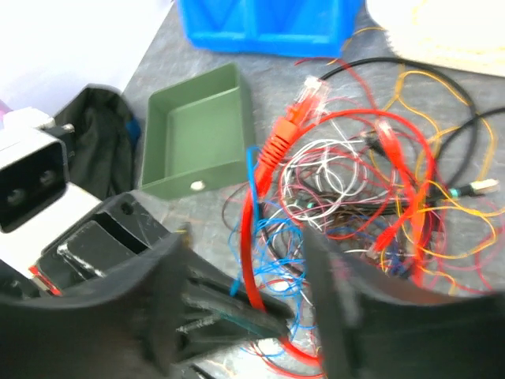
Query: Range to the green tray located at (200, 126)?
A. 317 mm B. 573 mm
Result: B
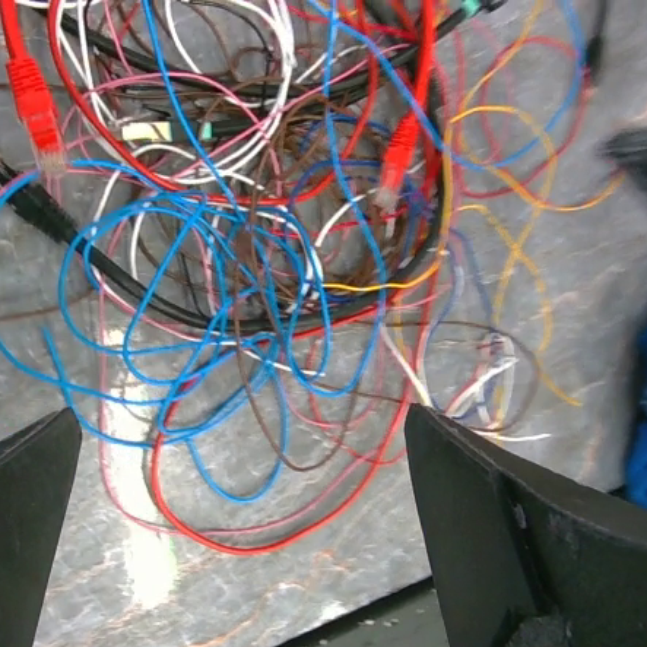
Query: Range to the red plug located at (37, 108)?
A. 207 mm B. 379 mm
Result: A
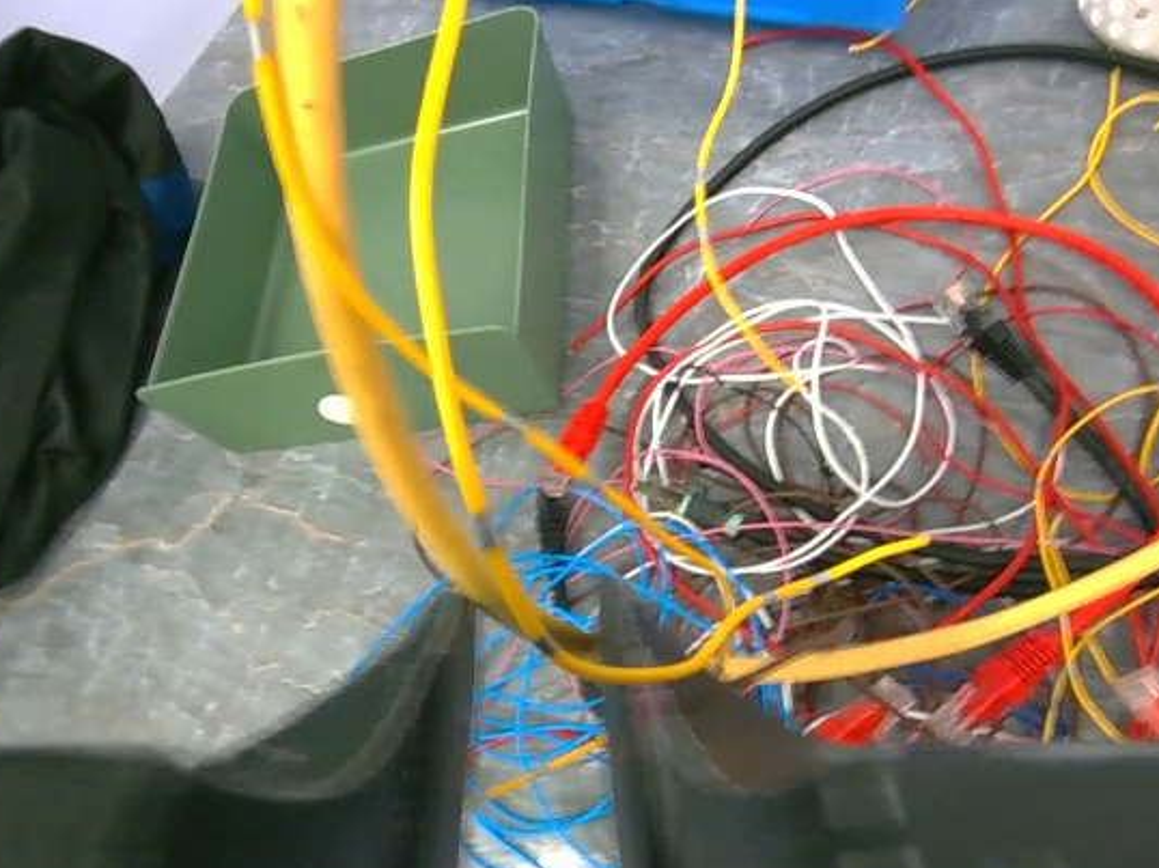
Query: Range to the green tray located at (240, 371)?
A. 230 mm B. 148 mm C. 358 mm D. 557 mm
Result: C
